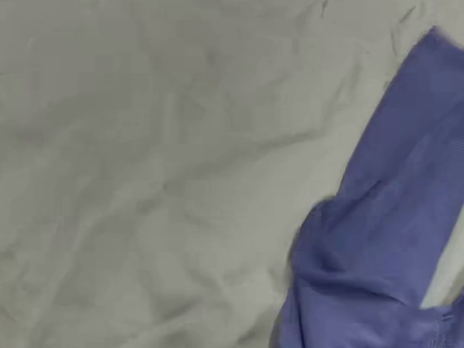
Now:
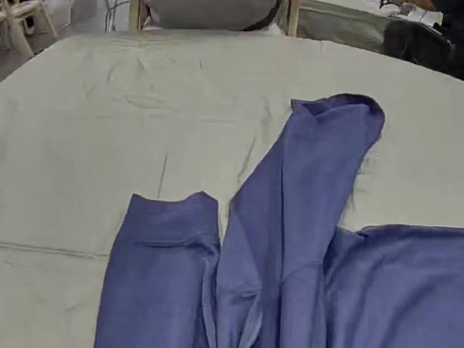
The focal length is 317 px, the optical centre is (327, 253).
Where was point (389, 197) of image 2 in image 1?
out of view
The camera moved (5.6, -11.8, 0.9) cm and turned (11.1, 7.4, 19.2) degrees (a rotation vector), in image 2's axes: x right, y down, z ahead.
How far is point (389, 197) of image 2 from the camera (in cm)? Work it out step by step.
In image 1: out of view, so can't triangulate
Estimated depth ≈ 35.1 cm
